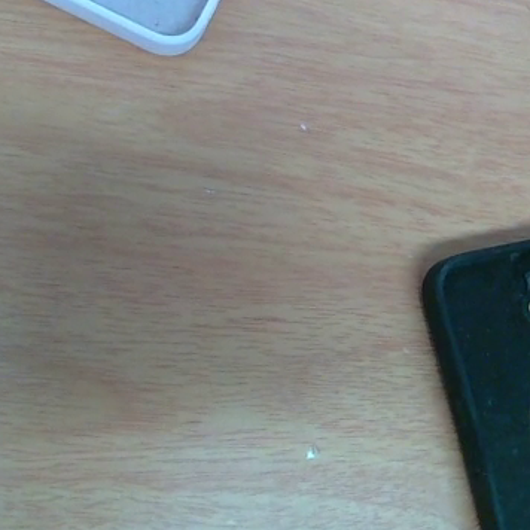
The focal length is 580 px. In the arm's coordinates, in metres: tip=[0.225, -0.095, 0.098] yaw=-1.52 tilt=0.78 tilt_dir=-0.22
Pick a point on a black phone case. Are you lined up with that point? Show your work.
Black phone case: pixel (489, 304)
Where the gripper would land if lowered vertically: (185, 383)
Offset right in the picture ≈ 0.106 m
Offset up in the picture ≈ 0.028 m
Picture right, in the arm's axes = (cos(yaw), sin(yaw)) = (cos(-1.52), sin(-1.52)) = (0.051, -0.999)
Picture up, in the arm's axes = (-sin(yaw), cos(yaw)) = (0.999, 0.051)
Move = offset right × picture right + offset up × picture up = 0.106 × (0.051, -0.999) + 0.028 × (0.999, 0.051) = (0.033, -0.104) m
Goal = tip + move = (0.225, -0.095) + (0.033, -0.104) = (0.258, -0.199) m
Distance to move = √(0.033² + (-0.104)²) = 0.109 m
Lined up (within 0.02 m)? 0.109 ≥ 0.02, so no
